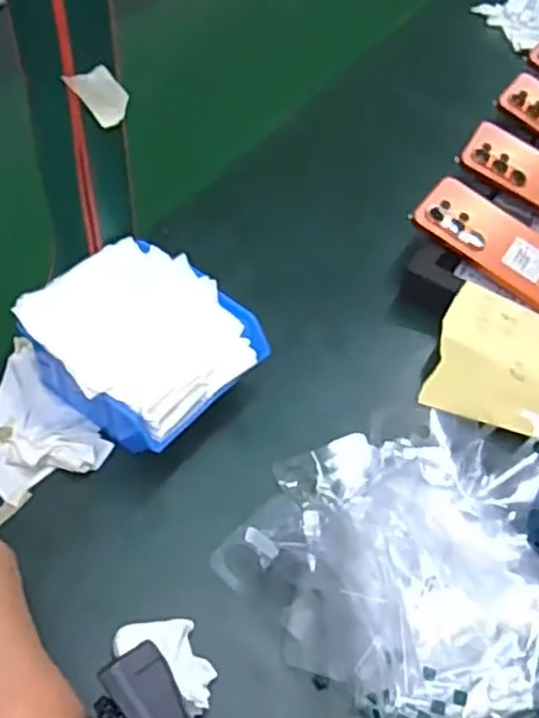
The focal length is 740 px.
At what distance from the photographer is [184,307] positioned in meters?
0.538

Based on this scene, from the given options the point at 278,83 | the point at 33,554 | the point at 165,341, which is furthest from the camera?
the point at 278,83

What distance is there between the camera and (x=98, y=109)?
457 millimetres

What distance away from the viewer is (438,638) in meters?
0.438

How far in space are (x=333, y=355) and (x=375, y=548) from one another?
0.693ft

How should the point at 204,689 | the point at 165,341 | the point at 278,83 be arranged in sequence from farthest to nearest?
1. the point at 278,83
2. the point at 165,341
3. the point at 204,689

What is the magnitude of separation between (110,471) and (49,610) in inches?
4.26

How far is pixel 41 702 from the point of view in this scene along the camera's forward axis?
0.338 meters

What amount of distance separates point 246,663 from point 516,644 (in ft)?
0.537

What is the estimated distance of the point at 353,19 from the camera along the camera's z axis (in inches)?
71.48

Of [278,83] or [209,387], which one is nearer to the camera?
[209,387]

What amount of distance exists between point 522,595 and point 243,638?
17.5 cm

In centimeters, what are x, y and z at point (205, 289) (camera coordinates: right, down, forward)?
(-4.7, -5.1, 54.6)

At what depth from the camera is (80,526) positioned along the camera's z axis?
490 millimetres

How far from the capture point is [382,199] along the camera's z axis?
2.346ft

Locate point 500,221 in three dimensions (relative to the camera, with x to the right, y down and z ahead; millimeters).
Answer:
(207, -123, 663)

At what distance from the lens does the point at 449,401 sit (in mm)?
570

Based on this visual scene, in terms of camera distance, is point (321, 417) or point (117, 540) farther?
point (321, 417)

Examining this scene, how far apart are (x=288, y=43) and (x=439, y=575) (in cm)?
170.9

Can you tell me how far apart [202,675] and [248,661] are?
0.029 m

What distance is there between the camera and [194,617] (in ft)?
1.481

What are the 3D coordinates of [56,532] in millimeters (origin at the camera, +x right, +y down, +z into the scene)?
(-140, 114, 483)

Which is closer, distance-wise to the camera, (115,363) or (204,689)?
(204,689)
